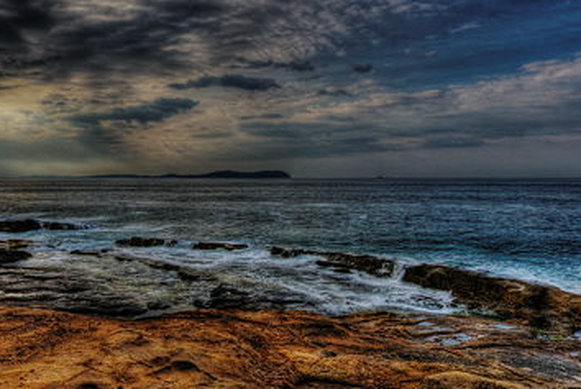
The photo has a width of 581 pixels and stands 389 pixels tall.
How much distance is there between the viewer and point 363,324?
1312 cm

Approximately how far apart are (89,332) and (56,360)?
209 cm

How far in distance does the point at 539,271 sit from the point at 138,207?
2081 inches

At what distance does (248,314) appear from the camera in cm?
1328

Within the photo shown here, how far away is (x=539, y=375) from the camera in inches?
378

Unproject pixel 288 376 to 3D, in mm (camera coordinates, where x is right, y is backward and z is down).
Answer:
(-123, -8131, 3351)

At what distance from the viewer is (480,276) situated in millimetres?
18583

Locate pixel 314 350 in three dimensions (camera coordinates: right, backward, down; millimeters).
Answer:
(446, -9768, 3445)

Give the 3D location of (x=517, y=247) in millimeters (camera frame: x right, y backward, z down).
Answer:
(15124, -29683, 3311)

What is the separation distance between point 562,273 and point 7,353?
23.9m

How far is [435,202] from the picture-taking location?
236 ft

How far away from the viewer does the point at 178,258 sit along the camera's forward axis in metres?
23.8

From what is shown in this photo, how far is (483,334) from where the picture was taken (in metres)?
12.6

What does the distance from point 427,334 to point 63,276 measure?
1457 centimetres

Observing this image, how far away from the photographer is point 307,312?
14239mm

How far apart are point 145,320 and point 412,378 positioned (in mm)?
7379

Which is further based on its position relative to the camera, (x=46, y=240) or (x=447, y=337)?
(x=46, y=240)

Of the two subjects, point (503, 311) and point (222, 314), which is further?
point (503, 311)

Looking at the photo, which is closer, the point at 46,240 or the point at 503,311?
the point at 503,311

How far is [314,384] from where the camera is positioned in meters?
7.84

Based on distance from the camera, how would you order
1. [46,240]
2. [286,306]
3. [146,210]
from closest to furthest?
1. [286,306]
2. [46,240]
3. [146,210]

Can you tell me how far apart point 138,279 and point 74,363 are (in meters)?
10.4

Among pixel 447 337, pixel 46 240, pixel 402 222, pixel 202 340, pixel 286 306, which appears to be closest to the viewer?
pixel 202 340
